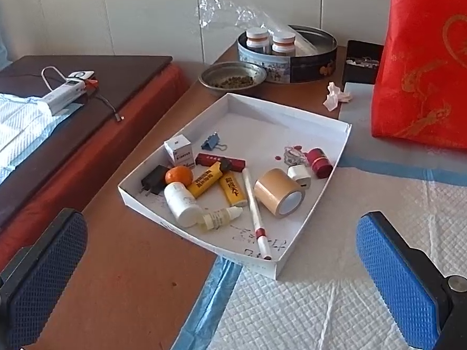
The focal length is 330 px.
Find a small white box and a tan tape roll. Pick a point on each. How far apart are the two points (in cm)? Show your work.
Small white box: pixel (179, 149), depth ≈ 48.5 cm
Tan tape roll: pixel (279, 192), depth ≈ 40.1 cm
Difference across the image ≈ 14.4 cm
Depth difference = 48.5 - 40.1 = 8.4 cm
Total distance = √(difference across the image² + depth difference²) = √(14.4² + 8.4²) = 16.7 cm
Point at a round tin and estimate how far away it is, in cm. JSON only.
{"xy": [291, 55], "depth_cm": 73.2}
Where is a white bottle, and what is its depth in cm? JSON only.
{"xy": [181, 203], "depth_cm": 41.0}
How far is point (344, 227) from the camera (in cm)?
39.6
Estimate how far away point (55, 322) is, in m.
0.298
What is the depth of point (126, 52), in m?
1.209
